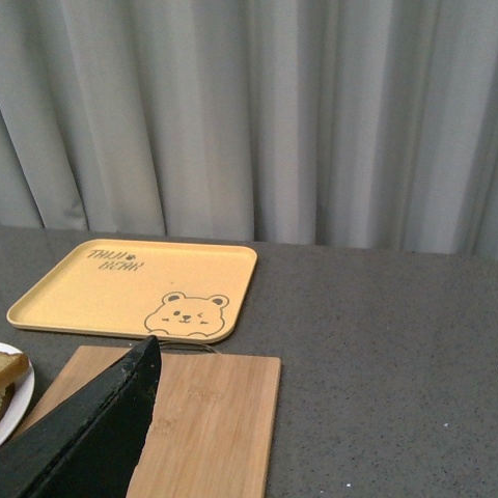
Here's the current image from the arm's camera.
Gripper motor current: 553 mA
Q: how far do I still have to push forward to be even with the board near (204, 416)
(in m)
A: about 0.191 m
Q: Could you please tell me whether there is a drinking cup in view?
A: No, there is no drinking cup in view.
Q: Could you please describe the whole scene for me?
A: A yellow tray with a cartoon bear on it and a wooden board rest on a dark grey speckled surface, with a pale grey curtain behind them. At the left edge, part of a white plate holding what looks like bread is visible. A black gripper part reaches in from the lower left.
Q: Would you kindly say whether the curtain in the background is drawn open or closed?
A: Drawn closed
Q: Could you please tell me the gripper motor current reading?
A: 553 mA
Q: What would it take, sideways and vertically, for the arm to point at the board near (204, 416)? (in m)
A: left by 0.089 m; down by 0.268 m
